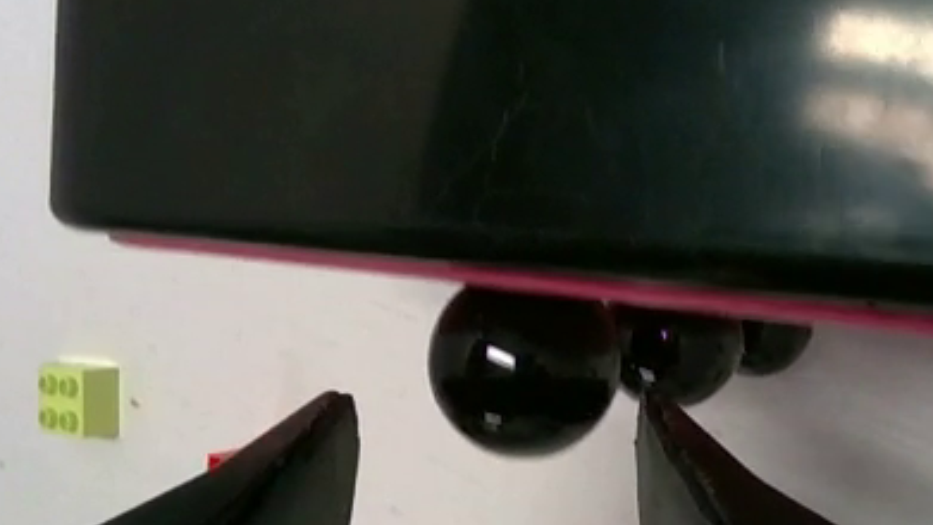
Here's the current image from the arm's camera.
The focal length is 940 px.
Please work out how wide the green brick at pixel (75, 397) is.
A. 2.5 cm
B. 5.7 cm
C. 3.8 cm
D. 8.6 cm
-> C. 3.8 cm
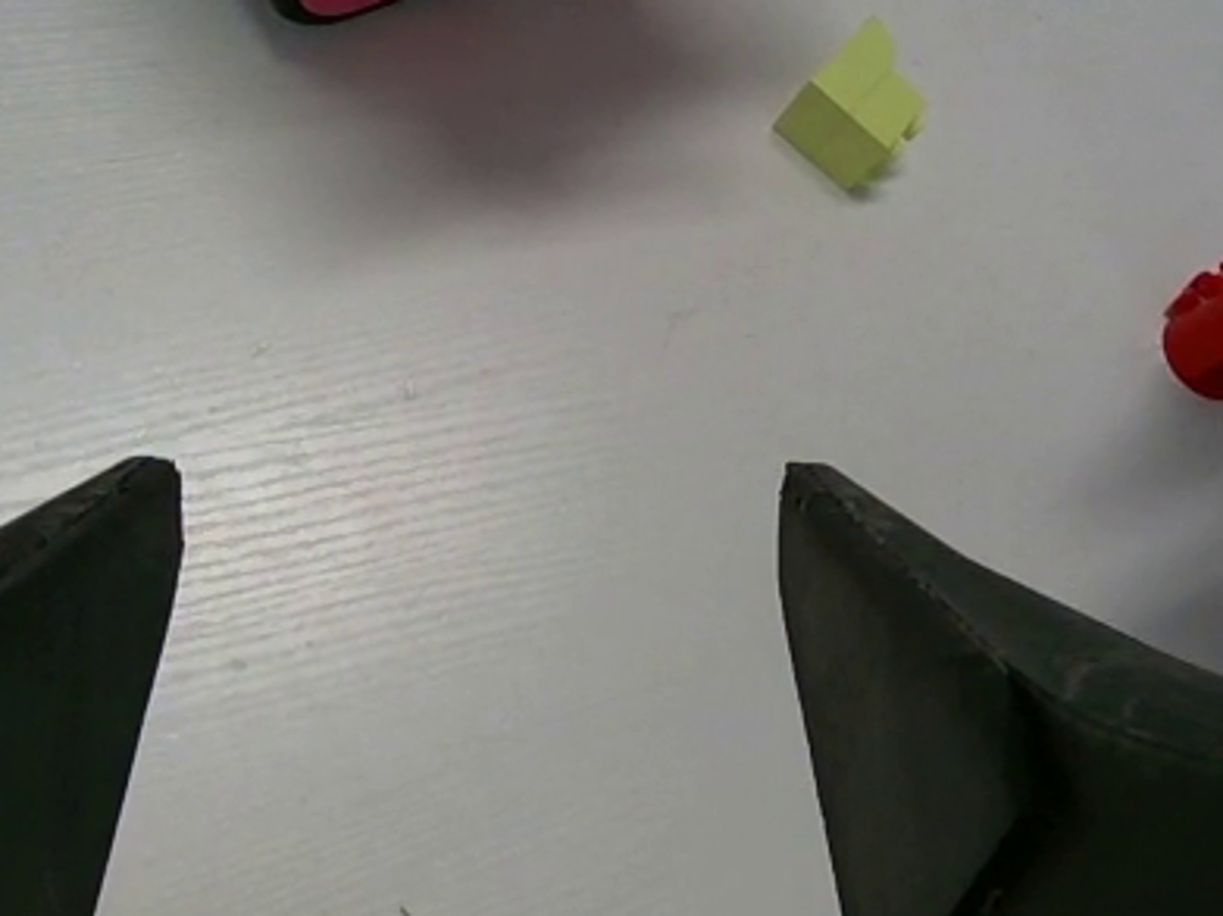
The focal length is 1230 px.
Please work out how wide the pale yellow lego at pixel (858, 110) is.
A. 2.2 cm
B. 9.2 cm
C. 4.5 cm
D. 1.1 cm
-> C. 4.5 cm
